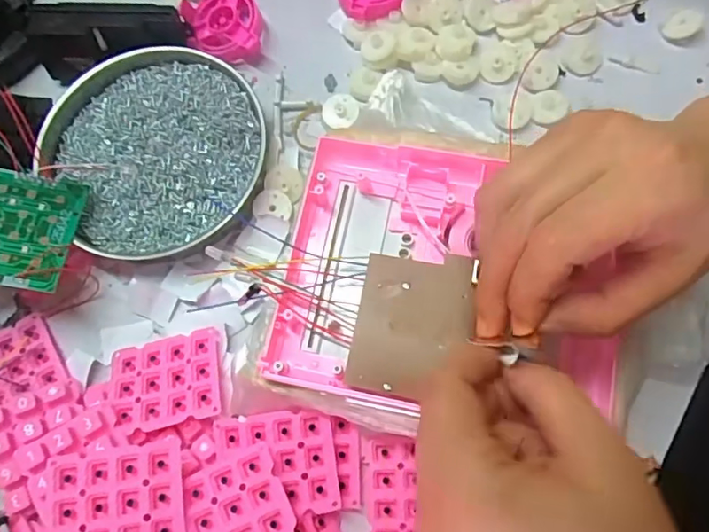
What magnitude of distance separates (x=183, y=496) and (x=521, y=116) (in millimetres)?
280

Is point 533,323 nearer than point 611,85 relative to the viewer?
Yes

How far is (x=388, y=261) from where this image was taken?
0.931 ft

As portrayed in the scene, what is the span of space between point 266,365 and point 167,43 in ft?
0.71

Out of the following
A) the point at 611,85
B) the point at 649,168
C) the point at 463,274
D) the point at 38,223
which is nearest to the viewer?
the point at 649,168

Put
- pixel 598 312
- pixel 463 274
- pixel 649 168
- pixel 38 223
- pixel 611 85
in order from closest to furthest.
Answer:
pixel 649 168, pixel 598 312, pixel 463 274, pixel 38 223, pixel 611 85

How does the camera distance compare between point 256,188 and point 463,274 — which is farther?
point 256,188

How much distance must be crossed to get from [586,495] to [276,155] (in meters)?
0.25

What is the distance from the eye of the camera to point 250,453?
275 millimetres

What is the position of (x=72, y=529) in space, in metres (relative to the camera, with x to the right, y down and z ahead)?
(-0.127, 0.119, 0.253)

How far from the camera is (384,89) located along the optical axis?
0.34 m

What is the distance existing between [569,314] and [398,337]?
0.289ft

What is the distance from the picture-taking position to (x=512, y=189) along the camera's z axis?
0.731ft

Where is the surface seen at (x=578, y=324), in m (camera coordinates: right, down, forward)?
(0.086, 0.023, 0.214)

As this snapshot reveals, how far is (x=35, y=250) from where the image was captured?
30.3cm

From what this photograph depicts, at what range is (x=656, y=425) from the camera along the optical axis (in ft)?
0.93

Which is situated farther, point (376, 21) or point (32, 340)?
point (376, 21)

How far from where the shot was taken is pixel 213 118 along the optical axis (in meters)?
0.34

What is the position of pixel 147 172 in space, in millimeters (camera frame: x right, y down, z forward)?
(-128, -58, 345)

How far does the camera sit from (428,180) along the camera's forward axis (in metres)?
0.30

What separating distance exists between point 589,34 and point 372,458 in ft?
0.95

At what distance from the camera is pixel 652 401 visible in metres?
0.29

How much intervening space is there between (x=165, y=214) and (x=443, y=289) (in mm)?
174
